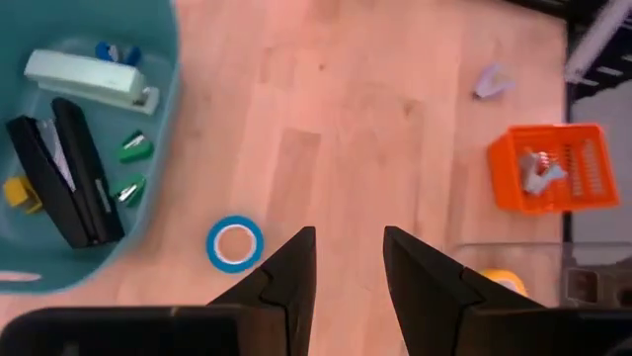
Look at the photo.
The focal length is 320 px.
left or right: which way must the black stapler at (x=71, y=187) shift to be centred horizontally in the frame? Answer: right
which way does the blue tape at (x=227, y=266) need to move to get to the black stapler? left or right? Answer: left
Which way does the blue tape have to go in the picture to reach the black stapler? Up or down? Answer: up
